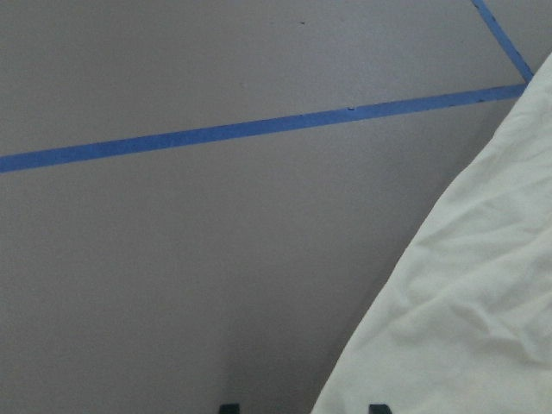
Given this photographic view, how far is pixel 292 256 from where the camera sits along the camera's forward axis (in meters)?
0.20

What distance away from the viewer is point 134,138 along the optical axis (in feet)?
0.71

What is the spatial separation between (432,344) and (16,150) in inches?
8.84

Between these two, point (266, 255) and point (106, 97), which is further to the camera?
point (106, 97)

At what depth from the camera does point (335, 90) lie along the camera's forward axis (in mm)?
247

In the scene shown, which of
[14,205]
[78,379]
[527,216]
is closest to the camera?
[78,379]

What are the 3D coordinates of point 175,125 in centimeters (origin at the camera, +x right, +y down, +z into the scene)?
(-5.6, -4.7, 22.2)

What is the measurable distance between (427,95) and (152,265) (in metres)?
0.19

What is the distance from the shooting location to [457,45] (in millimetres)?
279

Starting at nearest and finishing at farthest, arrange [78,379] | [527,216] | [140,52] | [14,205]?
[78,379], [14,205], [527,216], [140,52]

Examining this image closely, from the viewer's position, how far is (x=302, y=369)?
174 mm

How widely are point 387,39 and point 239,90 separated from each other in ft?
0.37

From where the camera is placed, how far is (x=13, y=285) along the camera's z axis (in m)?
0.18

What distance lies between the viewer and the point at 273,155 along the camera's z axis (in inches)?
8.70

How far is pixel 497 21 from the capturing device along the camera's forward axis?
29.6cm

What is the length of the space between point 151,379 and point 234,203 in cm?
8.9

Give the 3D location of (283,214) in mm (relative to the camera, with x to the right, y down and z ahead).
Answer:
(4, 3, 206)

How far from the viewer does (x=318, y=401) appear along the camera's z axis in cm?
16.6

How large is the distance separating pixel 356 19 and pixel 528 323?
21.6 centimetres

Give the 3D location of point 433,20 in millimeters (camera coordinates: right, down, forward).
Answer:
(113, -136, 288)

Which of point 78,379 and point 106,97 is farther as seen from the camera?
point 106,97

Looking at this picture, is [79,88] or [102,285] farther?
[79,88]

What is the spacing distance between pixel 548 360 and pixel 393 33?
21.7 cm
